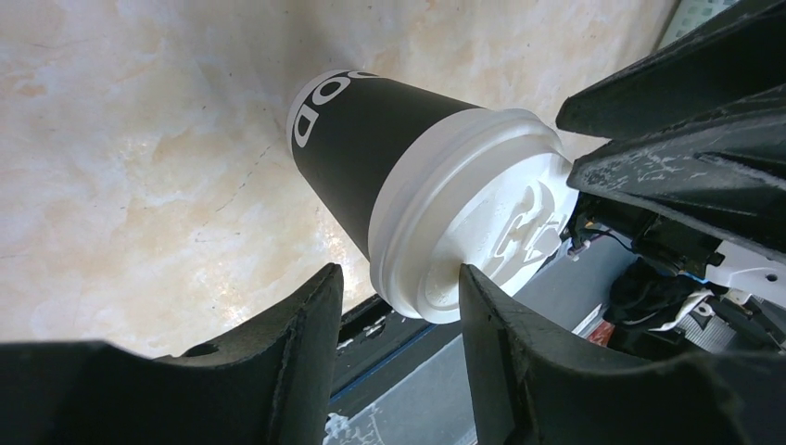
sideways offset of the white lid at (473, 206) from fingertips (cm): right by 2
